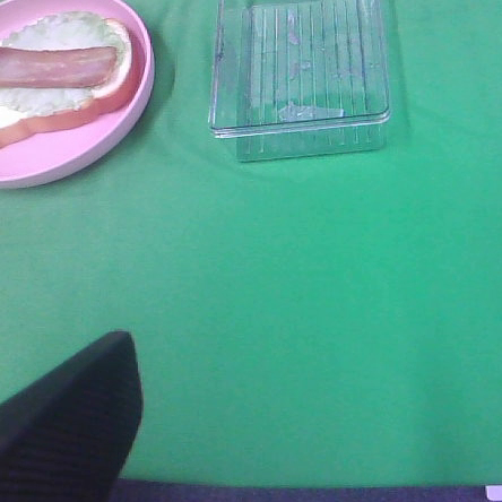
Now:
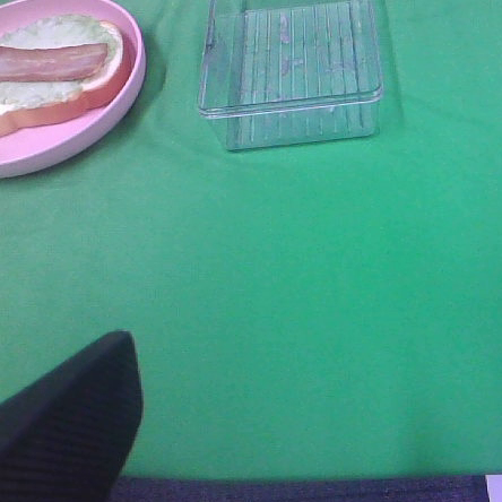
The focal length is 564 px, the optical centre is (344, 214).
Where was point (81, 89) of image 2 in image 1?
[93, 97]
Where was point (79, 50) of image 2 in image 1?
[88, 53]
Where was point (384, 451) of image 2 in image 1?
[387, 465]
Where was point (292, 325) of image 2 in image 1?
[302, 341]
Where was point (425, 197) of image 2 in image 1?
[429, 214]
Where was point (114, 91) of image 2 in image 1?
[125, 98]
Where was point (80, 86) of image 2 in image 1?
[91, 93]
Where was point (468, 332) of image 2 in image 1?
[467, 353]
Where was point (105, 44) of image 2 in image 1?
[114, 48]
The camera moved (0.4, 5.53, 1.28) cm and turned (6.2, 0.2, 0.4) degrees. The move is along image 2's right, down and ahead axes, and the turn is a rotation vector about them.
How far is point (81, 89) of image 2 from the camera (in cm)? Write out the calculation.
Same point in image 1: (93, 97)
Lens distortion: small
Corrected for the turn = (93, 97) rotated by (-6.2, -0.2, -0.4) degrees = (94, 161)
Shift in y = 161 − 89 = 72 px
Pixels from centre = 161 − 214 = -53 px
Depth = (focal length × move down − pixels from centre × move ahead) / shift = (564 × 5.53 − (-53) × 1.28) / 72 = (3118.92 − (-67.84)) / 72 = 3186.76 / 72 = 44.3 cm
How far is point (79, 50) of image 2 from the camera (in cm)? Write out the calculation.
Same point in image 1: (88, 53)
Lens distortion: small
Corrected for the turn = (88, 53) rotated by (-6.2, -0.2, -0.4) degrees = (91, 119)
Shift in y = 119 − 50 = 69 px
Pixels from centre = 119 − 214 = -95 px
Depth = (focal length × move down − pixels from centre × move ahead) / shift = (564 × 5.53 − (-95) × 1.28) / 69 = (3118.92 − (-121.6)) / 69 = 3240.52 / 69 = 47.0 cm
